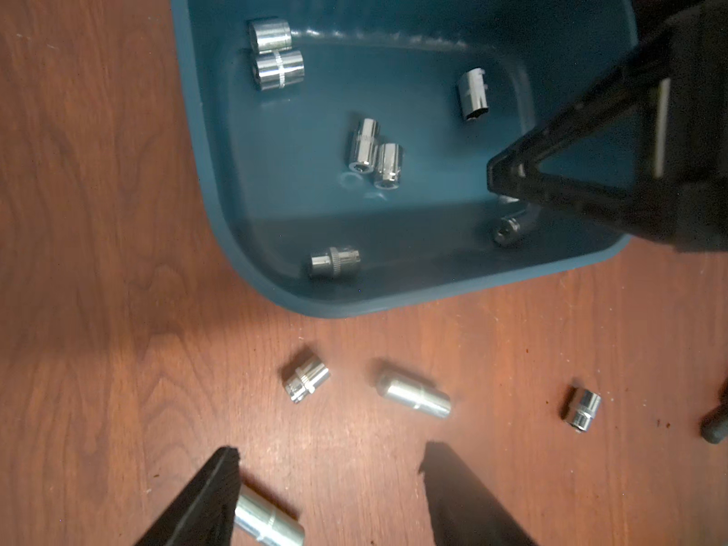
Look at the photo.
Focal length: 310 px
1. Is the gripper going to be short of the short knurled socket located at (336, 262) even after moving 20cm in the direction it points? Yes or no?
no
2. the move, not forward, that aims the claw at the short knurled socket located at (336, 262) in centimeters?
right by 0.0cm and up by 1.7cm
